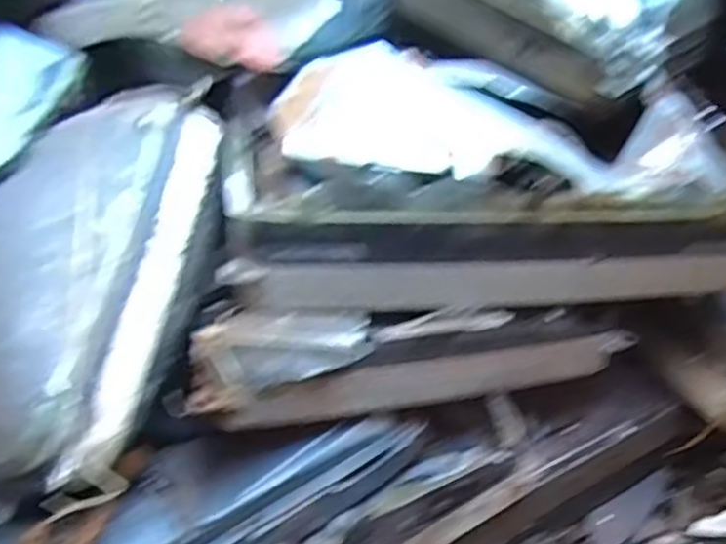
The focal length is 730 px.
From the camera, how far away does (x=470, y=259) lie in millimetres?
567

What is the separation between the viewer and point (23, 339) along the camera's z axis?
535 mm

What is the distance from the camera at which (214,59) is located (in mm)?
713

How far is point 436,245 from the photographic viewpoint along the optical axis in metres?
0.56

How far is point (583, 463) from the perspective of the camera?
670 mm

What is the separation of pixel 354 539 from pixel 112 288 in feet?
0.85

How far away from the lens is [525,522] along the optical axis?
0.67 meters

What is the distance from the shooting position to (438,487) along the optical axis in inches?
23.31

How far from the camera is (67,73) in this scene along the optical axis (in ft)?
2.10

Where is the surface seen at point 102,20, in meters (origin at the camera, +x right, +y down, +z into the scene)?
(-0.203, -0.200, 0.726)

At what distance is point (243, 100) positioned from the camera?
0.71m

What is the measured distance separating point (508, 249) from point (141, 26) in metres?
0.38

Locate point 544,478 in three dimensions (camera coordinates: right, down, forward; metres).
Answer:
(0.173, 0.194, 0.651)

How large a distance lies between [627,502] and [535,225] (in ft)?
1.14

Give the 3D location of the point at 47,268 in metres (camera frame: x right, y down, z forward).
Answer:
(-0.201, 0.005, 0.557)
